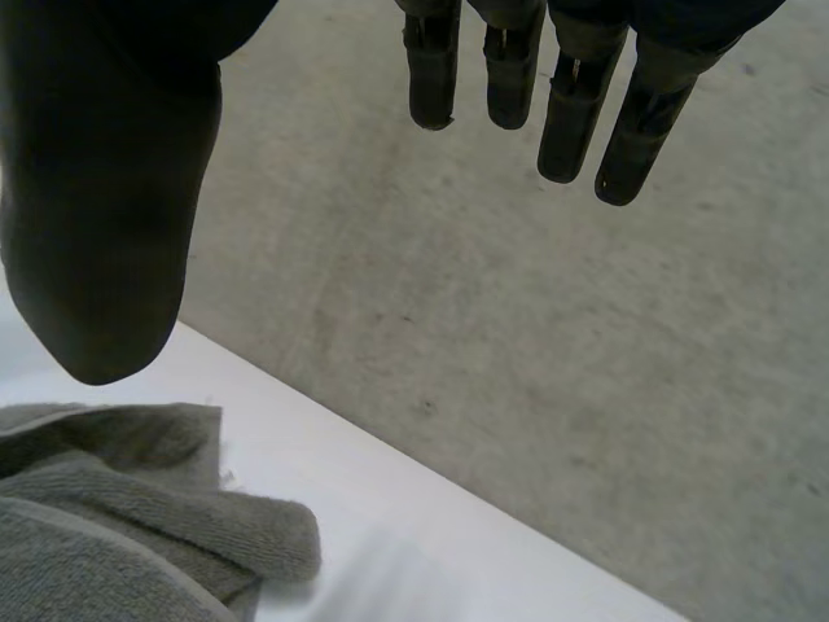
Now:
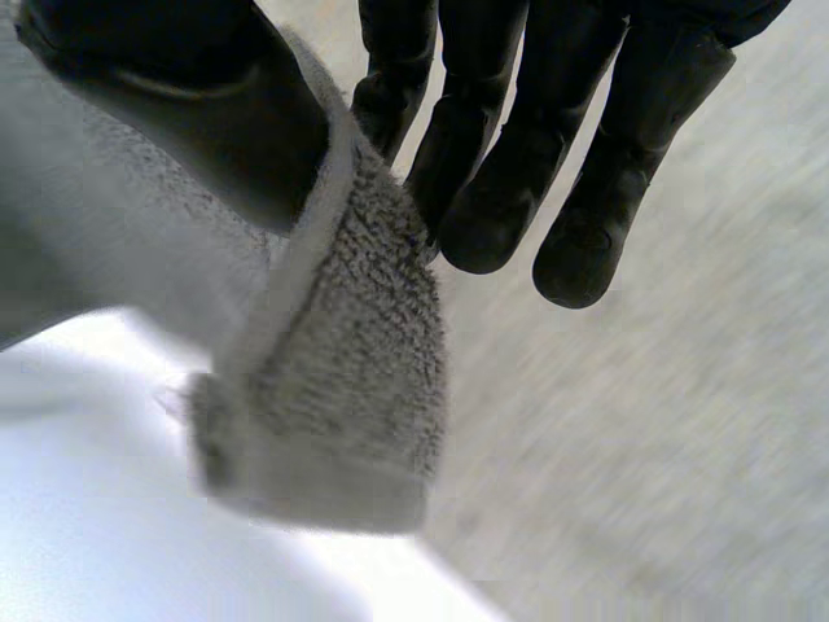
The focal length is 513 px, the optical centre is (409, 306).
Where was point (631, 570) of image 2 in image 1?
[568, 420]
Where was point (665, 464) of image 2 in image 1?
[585, 322]
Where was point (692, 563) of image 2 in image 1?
[616, 401]
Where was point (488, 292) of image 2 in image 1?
[412, 194]
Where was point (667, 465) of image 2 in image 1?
[587, 322]
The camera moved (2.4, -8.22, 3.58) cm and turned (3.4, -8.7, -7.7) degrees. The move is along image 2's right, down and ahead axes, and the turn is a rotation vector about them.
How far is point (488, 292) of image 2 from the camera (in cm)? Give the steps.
Same point in image 1: (412, 194)
Lens distortion: small
Corrected for the turn = (412, 194) rotated by (-3.4, 8.7, 7.7) degrees = (503, 231)
Disparity in y = 231 - 292 = -61 px
Pixels from centre = 231 - 306 = -75 px
Depth = (focal length * move down - pixels from centre * move ahead) / disparity = (513 * (-8.22) - (-75) * 3.58) / (-61) = (-4216.86 - (-268.5)) / (-61) = -3948.36 / (-61) = 64.7 cm
